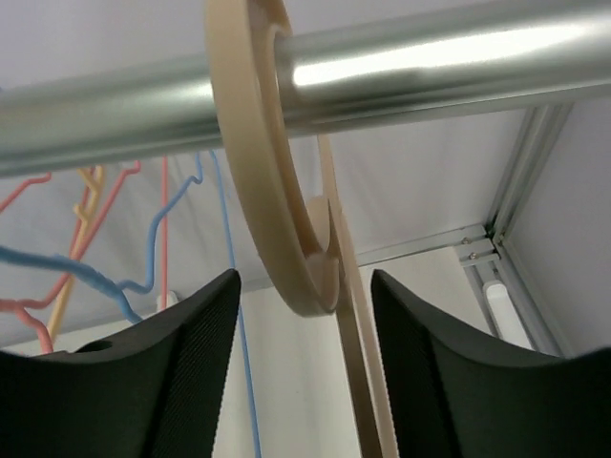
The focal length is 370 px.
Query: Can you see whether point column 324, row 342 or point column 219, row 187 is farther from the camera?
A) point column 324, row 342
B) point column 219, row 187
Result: A
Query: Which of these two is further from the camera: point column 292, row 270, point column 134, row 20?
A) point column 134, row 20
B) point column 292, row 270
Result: A
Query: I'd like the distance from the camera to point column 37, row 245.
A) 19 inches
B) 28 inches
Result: A
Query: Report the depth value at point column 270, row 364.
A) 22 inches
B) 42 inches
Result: A
